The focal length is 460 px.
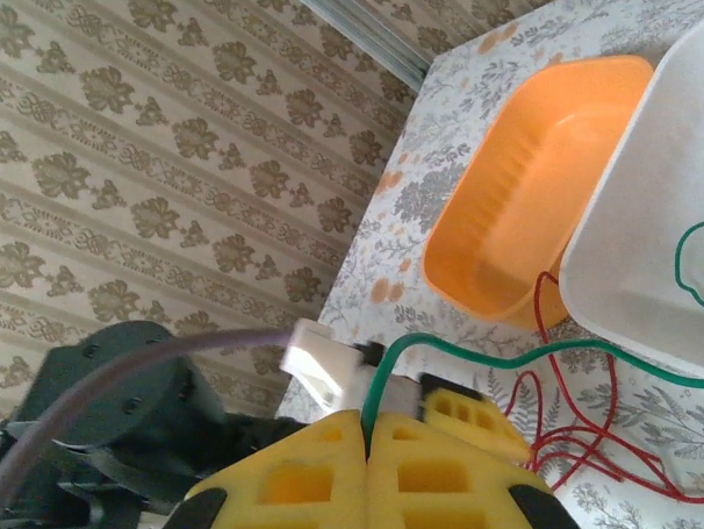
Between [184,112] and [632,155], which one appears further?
[184,112]

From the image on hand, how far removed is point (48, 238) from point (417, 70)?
2.237 feet

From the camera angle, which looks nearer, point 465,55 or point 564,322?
point 564,322

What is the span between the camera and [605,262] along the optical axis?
32.9 centimetres

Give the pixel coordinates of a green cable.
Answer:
(523,360)

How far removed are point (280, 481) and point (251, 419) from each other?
0.20 meters

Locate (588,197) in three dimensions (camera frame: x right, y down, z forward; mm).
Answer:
(215, -61, 406)

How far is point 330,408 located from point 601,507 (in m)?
0.24

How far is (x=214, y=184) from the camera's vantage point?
0.74 metres

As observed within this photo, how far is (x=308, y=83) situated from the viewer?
79.2 centimetres

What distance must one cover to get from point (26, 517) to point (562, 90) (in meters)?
0.51

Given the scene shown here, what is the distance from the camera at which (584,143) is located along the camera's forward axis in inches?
17.07

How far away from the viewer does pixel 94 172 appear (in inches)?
26.17

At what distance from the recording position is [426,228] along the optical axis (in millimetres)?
604

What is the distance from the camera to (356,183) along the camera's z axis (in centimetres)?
85.5

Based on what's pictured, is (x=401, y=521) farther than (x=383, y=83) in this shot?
No

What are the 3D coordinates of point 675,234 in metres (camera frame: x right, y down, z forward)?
(0.238, -0.022, 0.325)

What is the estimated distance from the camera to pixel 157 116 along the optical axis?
2.275 ft
